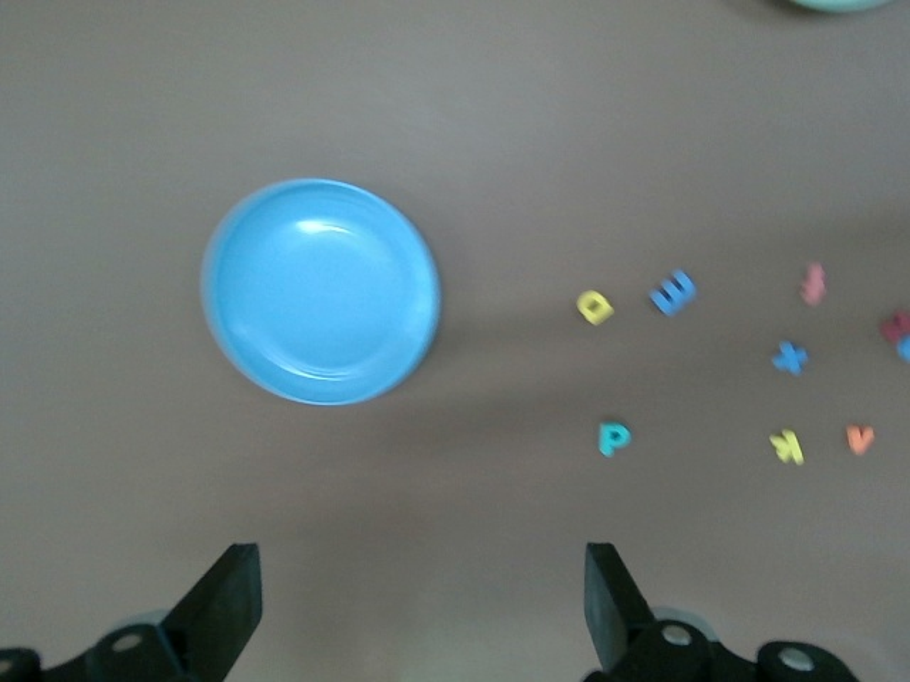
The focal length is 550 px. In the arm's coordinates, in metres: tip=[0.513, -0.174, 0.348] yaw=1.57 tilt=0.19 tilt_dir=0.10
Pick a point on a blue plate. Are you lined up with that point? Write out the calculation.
Blue plate: pixel (320, 283)
Going straight down, the gripper lands at: (440, 309)
Offset right in the picture ≈ -0.106 m
Offset up in the picture ≈ 0.028 m
Picture right, in the arm's axes = (cos(yaw), sin(yaw)) = (cos(1.57), sin(1.57)) = (0.001, 1.000)
Picture up, in the arm's axes = (-sin(yaw), cos(yaw)) = (-1.000, 0.001)
Move = offset right × picture right + offset up × picture up = -0.106 × (0.001, 1.000) + 0.028 × (-1.000, 0.001) = (-0.028, -0.106) m
New position = tip + move = (0.513, -0.174) + (-0.028, -0.106) = (0.485, -0.280) m
Distance to move = √((-0.028)² + (-0.106)²) = 0.110 m
Lined up (within 0.02 m)? 0.110 ≥ 0.02, so no
